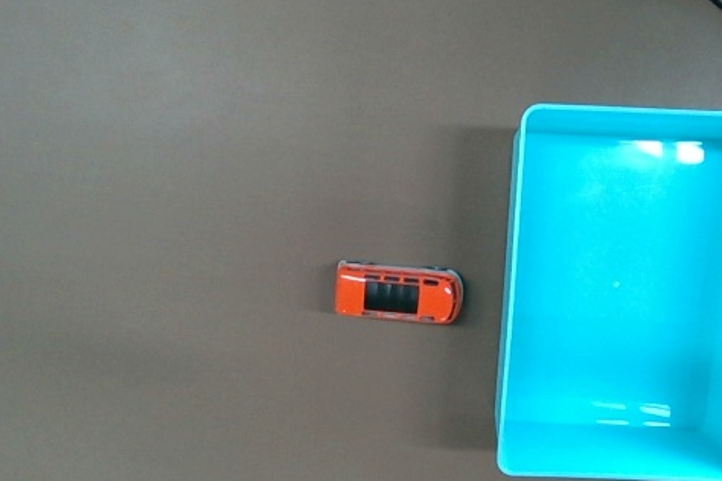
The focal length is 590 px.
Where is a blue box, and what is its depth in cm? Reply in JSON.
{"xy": [658, 219], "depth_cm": 58.1}
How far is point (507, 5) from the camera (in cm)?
55.2
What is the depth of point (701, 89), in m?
0.560
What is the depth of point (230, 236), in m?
0.597
